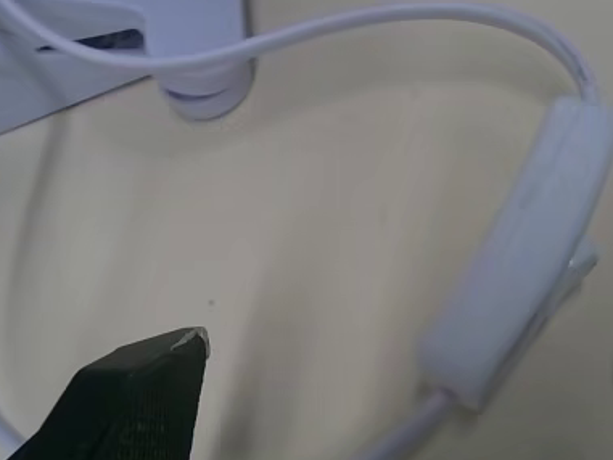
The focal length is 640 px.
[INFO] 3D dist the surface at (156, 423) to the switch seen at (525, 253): 0.067 m
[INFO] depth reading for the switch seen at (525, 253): 0.109 m
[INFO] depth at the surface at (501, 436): 0.115 m
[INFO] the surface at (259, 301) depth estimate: 0.150 m
